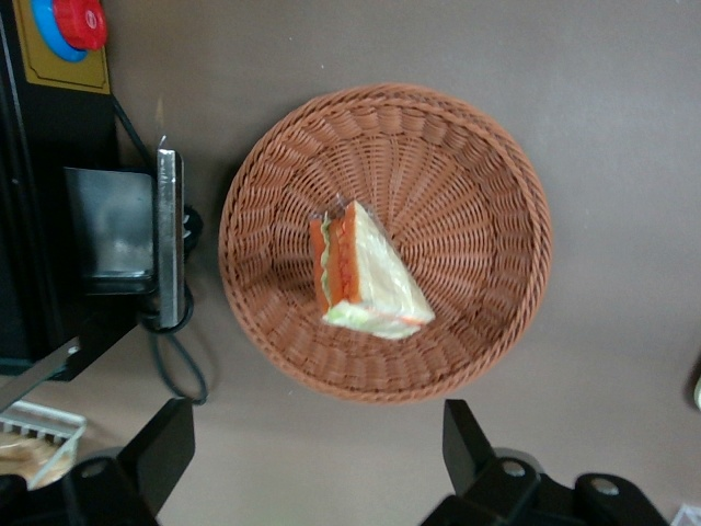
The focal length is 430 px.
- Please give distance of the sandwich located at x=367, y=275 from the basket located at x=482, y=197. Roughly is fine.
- About 0.15 meters, straight-line.
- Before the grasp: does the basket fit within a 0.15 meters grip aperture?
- no
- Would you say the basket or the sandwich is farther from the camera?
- The basket.
